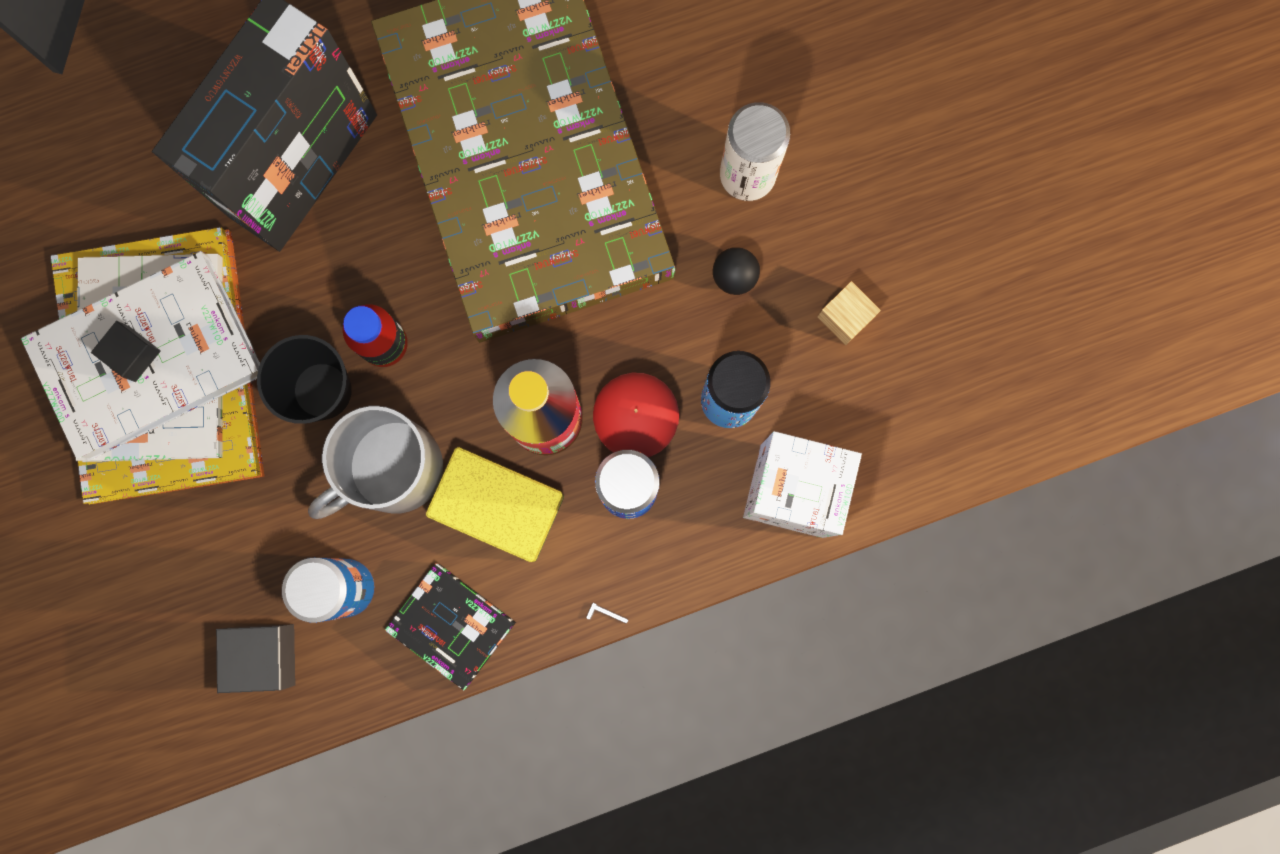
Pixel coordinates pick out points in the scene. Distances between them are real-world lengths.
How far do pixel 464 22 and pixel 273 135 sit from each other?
0.237 m

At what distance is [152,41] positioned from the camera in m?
1.358

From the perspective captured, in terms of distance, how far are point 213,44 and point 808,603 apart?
1.235 metres

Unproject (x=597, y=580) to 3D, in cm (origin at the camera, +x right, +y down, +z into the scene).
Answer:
(-3.9, 14.1, 130.8)

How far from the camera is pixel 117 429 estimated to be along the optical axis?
4.119 feet

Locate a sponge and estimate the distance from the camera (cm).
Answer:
[495, 505], 127.4 cm

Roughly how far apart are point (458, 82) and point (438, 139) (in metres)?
0.056

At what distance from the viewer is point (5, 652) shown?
1301mm

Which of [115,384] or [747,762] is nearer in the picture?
[115,384]

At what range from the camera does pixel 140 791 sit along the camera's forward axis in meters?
1.289

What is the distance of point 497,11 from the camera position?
1.305m

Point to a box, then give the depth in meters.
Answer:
(802, 485), 1.186 meters

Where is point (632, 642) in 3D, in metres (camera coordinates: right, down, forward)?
(-0.011, 0.329, 2.179)

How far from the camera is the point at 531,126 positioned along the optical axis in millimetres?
1295

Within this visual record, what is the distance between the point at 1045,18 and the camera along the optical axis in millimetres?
1360

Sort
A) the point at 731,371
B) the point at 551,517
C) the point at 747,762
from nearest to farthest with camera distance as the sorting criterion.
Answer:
the point at 731,371 → the point at 551,517 → the point at 747,762

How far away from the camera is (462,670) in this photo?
1.277 meters

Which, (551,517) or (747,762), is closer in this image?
(551,517)

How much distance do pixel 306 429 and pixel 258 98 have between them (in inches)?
12.79
